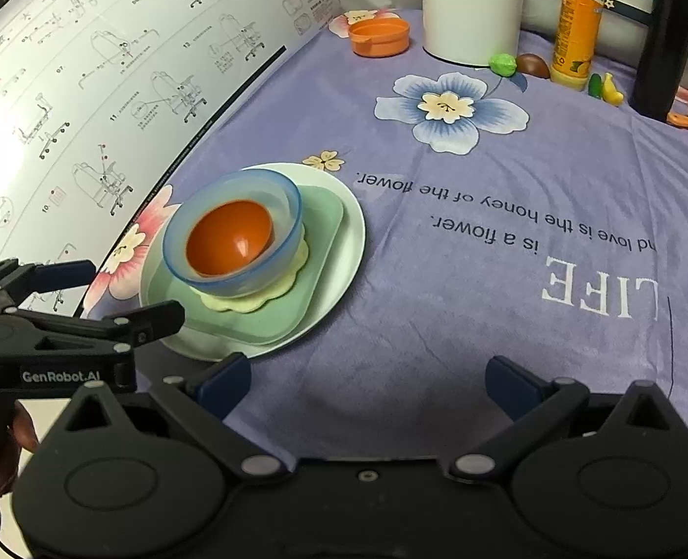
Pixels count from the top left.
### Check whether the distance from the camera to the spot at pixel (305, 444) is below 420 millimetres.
Yes.

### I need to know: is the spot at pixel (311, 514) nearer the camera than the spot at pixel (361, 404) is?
Yes.

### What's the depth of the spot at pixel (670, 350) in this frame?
Roughly 184 millimetres.

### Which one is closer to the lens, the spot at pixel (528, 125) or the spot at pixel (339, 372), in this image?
I'd say the spot at pixel (339, 372).

